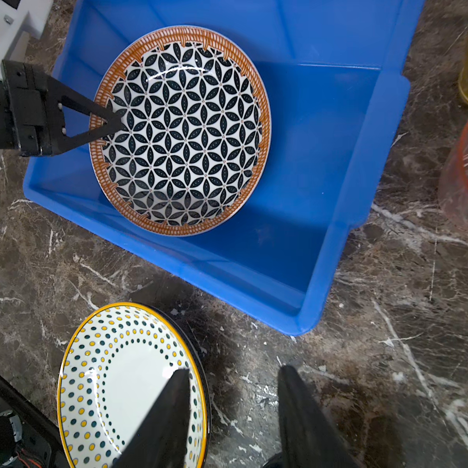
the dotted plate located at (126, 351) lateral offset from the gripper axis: 13.1 centimetres left
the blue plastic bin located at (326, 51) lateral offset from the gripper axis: 9.3 centimetres right
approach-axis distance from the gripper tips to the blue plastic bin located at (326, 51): 23.9 centimetres
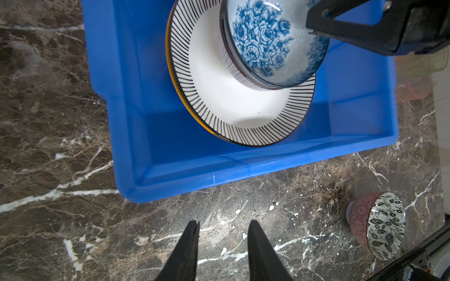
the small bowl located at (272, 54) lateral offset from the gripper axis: 6.5 centimetres right
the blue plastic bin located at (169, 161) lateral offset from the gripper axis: 7.0 centimetres left
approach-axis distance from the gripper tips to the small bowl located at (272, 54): 16.0 centimetres
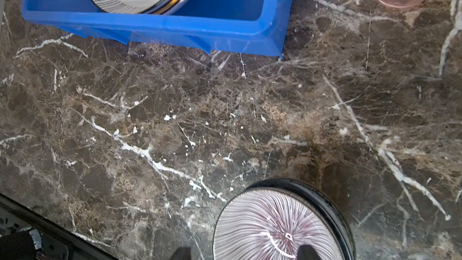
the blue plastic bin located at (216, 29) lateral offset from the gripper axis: 2.2 centimetres left
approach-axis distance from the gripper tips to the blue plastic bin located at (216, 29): 15.4 centimetres
